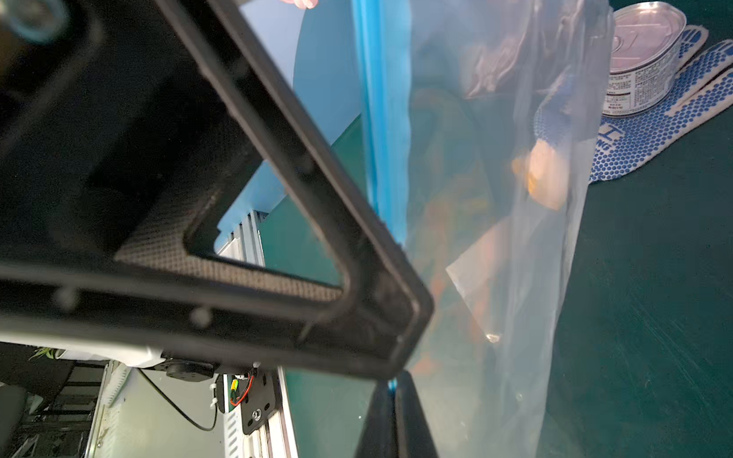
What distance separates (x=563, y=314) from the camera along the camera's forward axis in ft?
0.855

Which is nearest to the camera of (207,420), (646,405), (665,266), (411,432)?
(411,432)

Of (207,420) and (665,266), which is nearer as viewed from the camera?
(665,266)

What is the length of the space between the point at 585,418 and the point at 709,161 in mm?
229

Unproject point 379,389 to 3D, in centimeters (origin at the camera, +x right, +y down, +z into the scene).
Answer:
(0.4, 4.2, 8.4)

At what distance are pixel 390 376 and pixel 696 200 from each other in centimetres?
32.1

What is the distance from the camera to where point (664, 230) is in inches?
9.33

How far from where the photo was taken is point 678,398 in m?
0.198

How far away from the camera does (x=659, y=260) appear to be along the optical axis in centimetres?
23.2

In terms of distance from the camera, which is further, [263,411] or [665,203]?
[263,411]

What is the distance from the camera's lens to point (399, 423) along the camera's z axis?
0.240 ft

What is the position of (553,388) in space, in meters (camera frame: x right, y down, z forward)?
(0.160, 0.126, 0.245)

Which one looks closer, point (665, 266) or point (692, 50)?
point (665, 266)

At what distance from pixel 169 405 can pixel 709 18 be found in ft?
3.099

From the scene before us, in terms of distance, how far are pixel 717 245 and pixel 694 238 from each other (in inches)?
0.53

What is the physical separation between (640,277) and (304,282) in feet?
0.973

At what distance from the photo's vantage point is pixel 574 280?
266 millimetres

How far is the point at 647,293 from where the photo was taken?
0.753 ft

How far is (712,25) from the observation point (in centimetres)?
27.1

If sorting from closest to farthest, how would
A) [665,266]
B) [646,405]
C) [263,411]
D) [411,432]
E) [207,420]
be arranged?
[411,432] < [646,405] < [665,266] < [263,411] < [207,420]

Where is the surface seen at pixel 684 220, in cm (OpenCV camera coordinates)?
(26.7, -0.6, 23.1)

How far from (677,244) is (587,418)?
0.151 m

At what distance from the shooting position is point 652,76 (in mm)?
249
